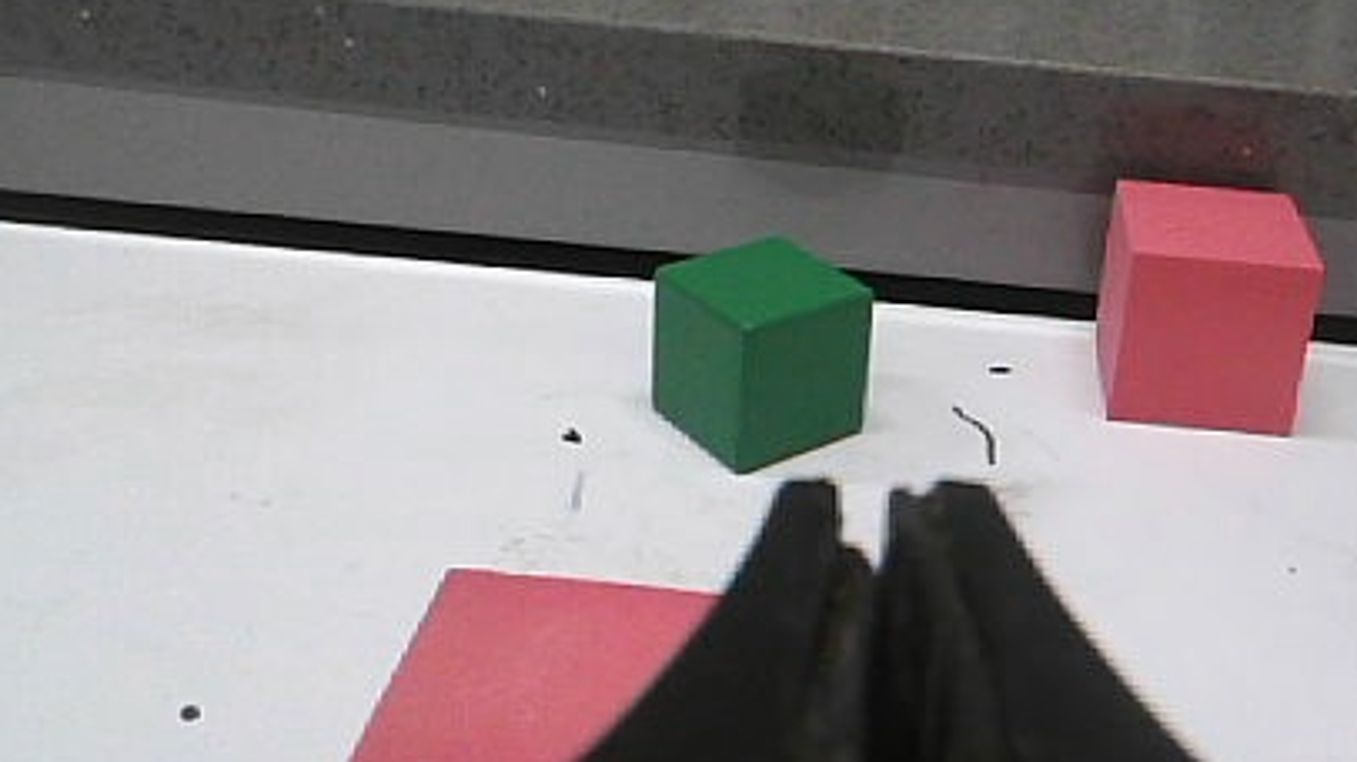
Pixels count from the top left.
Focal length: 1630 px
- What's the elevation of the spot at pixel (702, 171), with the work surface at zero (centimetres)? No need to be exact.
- approx. 4 cm
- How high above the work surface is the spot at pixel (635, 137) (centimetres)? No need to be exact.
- approx. 5 cm
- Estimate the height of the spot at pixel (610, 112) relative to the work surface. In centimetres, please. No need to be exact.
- approx. 6 cm
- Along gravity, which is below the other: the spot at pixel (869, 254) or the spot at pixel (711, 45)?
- the spot at pixel (869, 254)
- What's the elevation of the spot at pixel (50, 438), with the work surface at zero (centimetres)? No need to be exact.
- approx. 0 cm
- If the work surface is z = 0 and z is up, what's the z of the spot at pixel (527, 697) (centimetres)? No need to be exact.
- approx. 6 cm
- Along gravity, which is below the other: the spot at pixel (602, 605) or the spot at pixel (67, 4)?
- the spot at pixel (602, 605)
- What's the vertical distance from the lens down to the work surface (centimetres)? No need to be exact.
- approx. 26 cm
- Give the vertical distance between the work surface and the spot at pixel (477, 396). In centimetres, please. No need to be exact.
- approx. 0 cm
